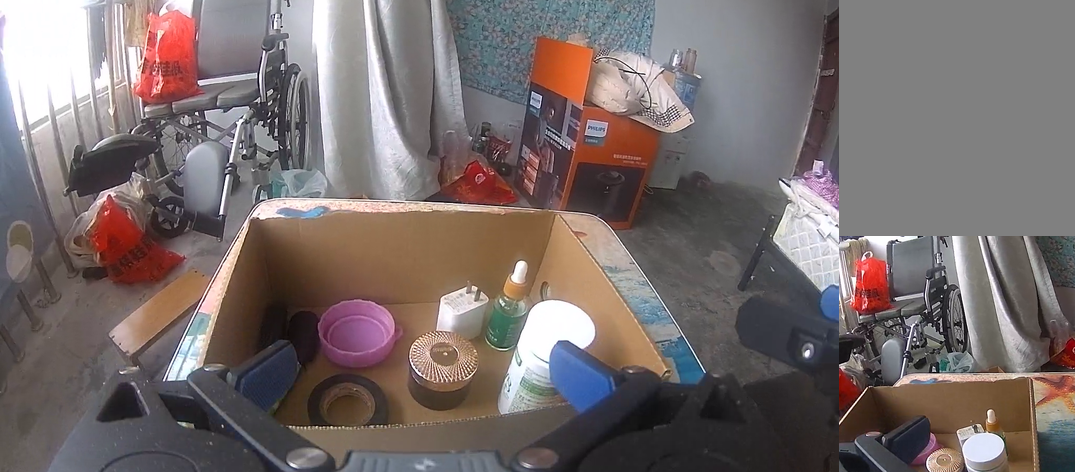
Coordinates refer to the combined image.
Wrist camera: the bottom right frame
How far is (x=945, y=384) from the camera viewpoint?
1.521 ft

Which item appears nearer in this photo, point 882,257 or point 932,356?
point 932,356

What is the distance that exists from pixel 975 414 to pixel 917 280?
155.0cm

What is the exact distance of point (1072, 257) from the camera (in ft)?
5.743

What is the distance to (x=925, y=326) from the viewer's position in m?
1.460

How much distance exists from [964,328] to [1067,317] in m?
0.820

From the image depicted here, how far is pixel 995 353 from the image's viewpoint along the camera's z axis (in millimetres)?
1510

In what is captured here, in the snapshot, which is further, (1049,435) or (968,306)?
(968,306)

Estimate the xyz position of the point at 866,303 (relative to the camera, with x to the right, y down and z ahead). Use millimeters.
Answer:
(-531, -282, 1453)

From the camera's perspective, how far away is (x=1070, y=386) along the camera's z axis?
567 millimetres

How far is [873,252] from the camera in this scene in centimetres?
212.1

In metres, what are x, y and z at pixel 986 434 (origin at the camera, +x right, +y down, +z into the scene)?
(0.035, 0.102, 0.327)

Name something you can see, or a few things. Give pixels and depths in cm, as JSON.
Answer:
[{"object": "open cardboard box", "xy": [953, 398], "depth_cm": 46.8}, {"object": "green dropper bottle", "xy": [993, 423], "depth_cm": 38.7}, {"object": "gold-lidded jar", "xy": [944, 464], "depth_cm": 37.5}, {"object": "white bottle", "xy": [987, 461], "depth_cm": 28.8}]

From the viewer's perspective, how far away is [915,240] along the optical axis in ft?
5.901

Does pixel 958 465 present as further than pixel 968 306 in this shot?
No

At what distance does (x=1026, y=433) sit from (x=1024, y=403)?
6.3 cm

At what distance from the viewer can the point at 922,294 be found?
72.59 inches

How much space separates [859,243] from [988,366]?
1534mm
